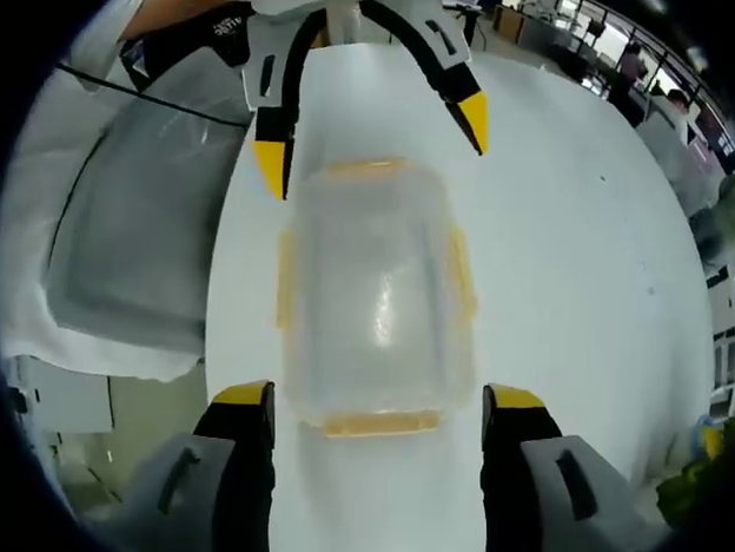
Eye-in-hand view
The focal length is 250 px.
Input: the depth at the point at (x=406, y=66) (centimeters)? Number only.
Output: 36.6
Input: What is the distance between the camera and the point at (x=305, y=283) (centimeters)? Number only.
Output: 22.0
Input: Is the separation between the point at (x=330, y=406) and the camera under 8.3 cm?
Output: no
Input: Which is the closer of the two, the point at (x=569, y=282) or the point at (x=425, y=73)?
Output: point at (x=425, y=73)
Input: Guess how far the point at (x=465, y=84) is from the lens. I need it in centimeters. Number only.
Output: 10.9
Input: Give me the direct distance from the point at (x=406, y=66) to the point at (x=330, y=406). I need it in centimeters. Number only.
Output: 56.9
